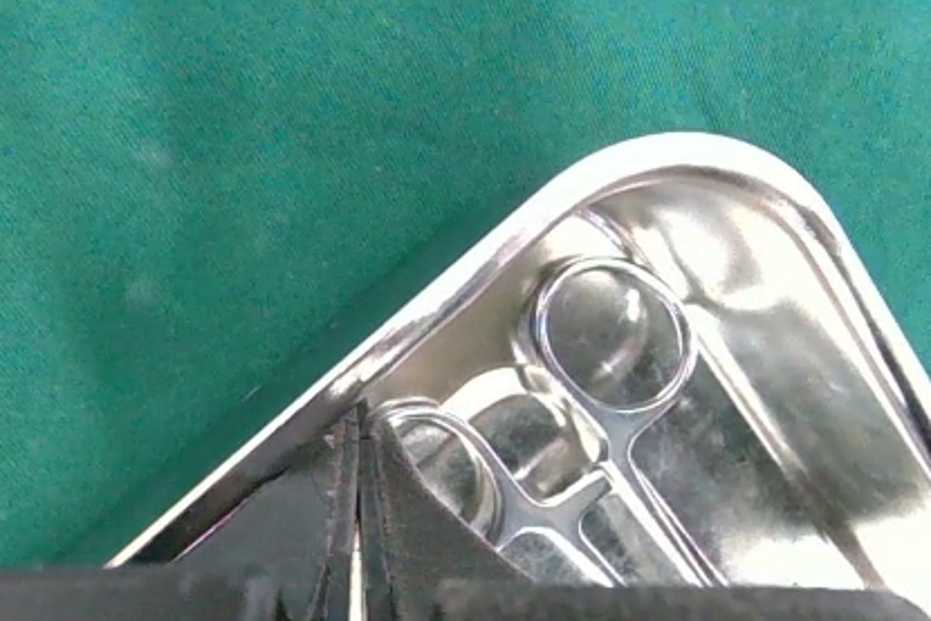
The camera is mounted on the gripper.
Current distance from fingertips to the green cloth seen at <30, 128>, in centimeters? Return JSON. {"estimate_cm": 7.1}
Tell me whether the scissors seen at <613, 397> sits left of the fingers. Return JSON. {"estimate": false}
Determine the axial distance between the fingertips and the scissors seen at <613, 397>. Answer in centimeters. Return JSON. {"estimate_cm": 1.0}
